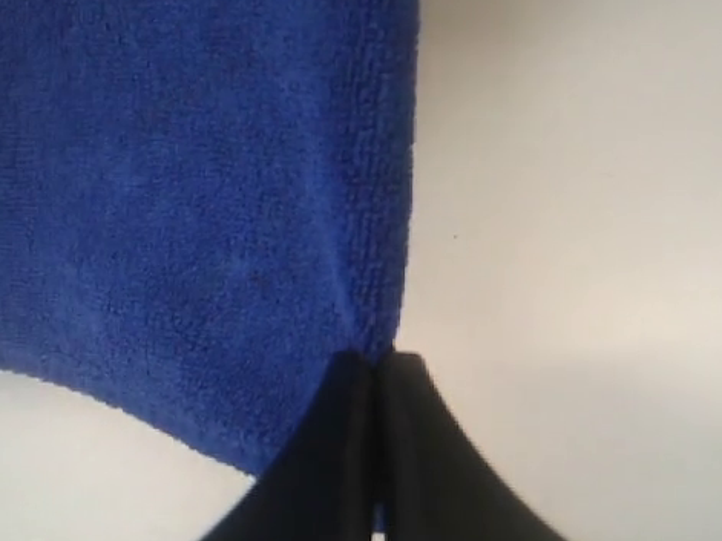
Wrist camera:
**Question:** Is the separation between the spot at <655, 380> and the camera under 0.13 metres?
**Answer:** no

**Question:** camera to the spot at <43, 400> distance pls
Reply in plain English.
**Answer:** I'd say 0.215 metres.

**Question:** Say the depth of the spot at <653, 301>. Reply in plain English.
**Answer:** Somewhere near 0.241 metres.

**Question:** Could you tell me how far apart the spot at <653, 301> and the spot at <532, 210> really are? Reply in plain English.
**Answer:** It comes to 0.051 metres.

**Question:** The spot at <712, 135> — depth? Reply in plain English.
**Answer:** The camera is 0.230 metres from the spot at <712, 135>.

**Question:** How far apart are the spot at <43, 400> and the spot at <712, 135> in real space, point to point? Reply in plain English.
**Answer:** Somewhere around 0.211 metres.

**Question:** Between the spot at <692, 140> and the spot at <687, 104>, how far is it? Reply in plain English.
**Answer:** Best guess: 0.011 metres.

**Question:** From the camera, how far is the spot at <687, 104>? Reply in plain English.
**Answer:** The camera is 0.226 metres from the spot at <687, 104>.

